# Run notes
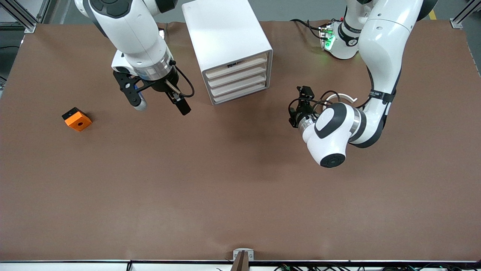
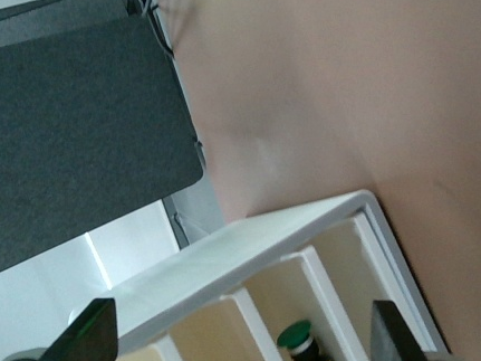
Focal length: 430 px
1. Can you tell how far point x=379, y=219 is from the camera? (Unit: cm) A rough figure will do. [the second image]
About 39 centimeters
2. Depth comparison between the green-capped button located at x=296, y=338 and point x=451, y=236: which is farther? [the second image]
The green-capped button located at x=296, y=338
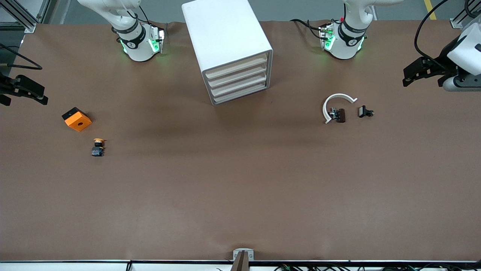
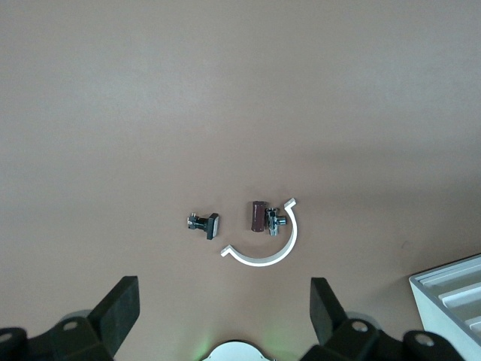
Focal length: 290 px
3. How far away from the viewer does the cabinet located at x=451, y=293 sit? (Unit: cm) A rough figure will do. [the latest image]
About 57 centimeters
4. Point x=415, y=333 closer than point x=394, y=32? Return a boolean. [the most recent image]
True
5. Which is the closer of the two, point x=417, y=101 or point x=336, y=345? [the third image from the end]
Point x=417, y=101
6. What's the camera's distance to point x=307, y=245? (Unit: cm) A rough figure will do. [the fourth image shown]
About 65 centimeters
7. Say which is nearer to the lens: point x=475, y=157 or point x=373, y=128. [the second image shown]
Point x=475, y=157
